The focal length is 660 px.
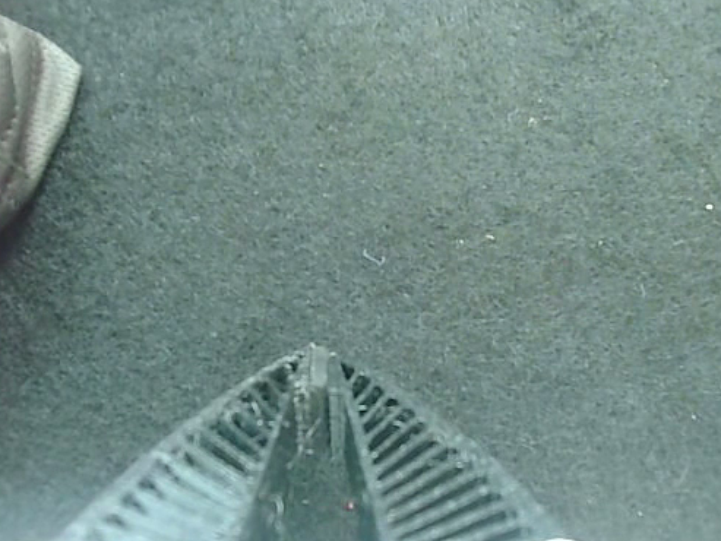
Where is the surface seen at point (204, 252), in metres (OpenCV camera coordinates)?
(-0.038, -0.004, 0.161)

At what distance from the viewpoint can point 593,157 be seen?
0.537ft

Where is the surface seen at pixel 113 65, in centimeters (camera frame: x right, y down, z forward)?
(-6.1, -5.1, 16.2)

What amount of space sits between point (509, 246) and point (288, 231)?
54mm

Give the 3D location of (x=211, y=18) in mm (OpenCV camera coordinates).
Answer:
(-37, -62, 162)

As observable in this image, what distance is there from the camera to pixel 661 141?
161mm

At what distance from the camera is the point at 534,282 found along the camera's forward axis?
162 millimetres

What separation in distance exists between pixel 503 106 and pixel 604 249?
0.043 metres

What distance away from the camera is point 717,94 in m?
0.163

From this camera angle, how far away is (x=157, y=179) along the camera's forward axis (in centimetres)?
16.3

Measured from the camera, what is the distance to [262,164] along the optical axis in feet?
0.530

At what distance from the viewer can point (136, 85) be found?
16.2 centimetres

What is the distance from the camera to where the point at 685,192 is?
0.162 meters

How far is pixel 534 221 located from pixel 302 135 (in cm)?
6.0

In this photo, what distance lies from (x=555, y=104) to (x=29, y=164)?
0.128 m

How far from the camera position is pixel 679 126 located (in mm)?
161

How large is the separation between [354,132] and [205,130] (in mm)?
37
